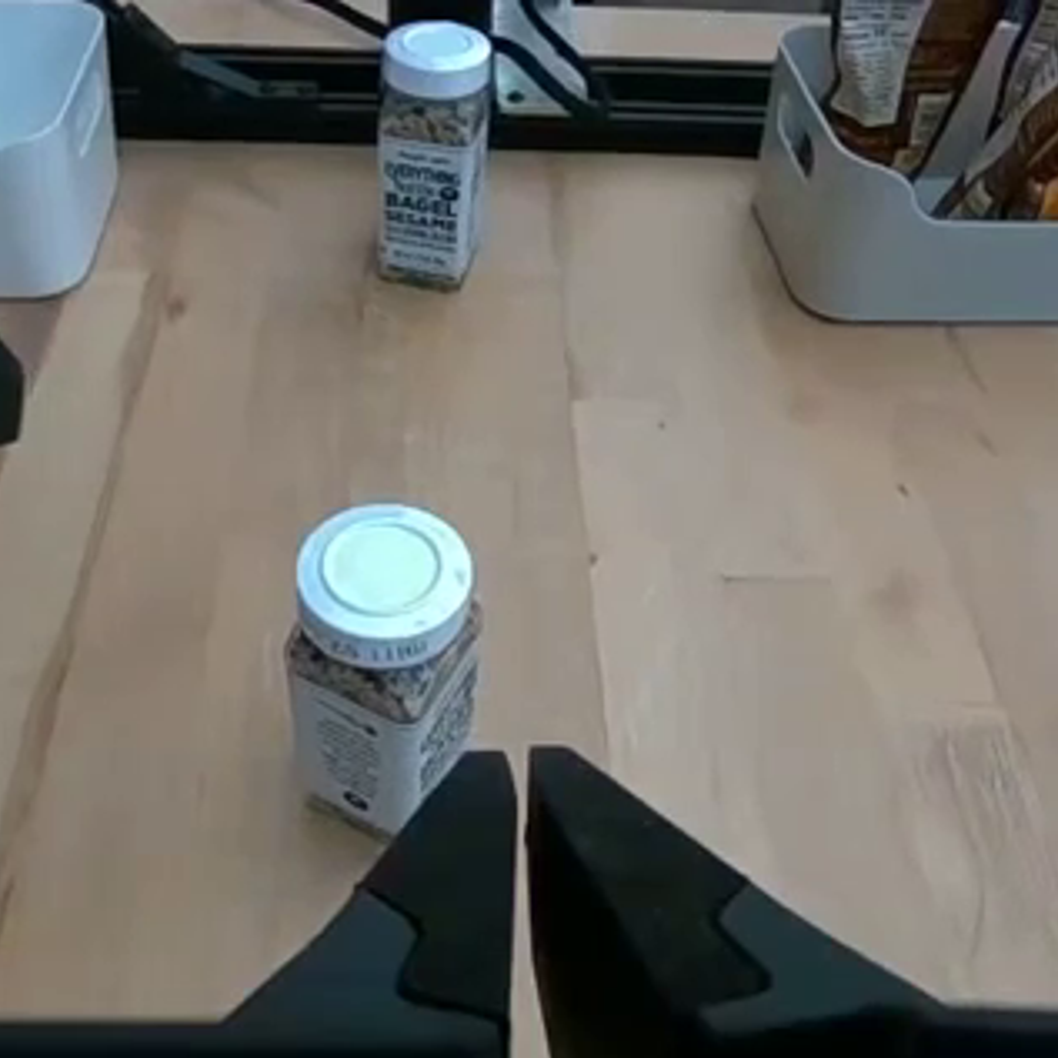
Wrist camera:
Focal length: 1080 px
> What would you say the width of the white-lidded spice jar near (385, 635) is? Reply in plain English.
The real width of the white-lidded spice jar near (385, 635) is roughly 5.2 centimeters.
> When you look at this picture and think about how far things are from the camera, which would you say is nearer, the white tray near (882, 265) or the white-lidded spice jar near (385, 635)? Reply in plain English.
Comparing how far the white tray near (882, 265) and the white-lidded spice jar near (385, 635) are from the camera, the nearer is the white-lidded spice jar.
